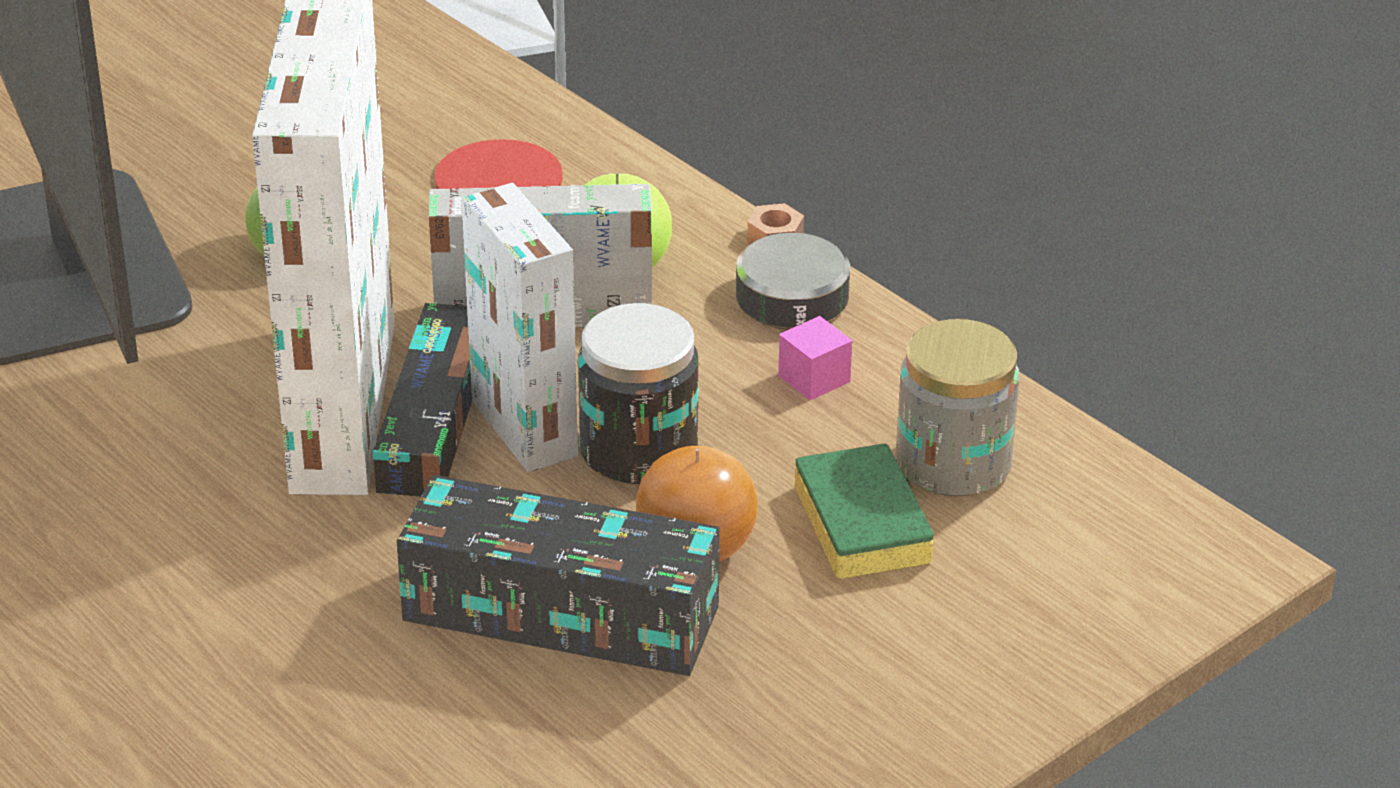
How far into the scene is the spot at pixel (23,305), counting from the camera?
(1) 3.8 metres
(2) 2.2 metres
(2)
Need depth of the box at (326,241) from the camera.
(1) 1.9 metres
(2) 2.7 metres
(1)
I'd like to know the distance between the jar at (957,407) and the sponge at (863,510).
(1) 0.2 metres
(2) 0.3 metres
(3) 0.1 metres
(3)
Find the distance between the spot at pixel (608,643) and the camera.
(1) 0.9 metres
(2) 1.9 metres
(2)
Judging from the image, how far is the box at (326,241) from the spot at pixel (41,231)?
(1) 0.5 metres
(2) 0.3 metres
(1)
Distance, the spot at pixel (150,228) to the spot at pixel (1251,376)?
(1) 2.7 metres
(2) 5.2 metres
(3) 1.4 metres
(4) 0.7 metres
(3)
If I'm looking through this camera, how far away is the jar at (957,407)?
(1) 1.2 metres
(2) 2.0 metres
(2)
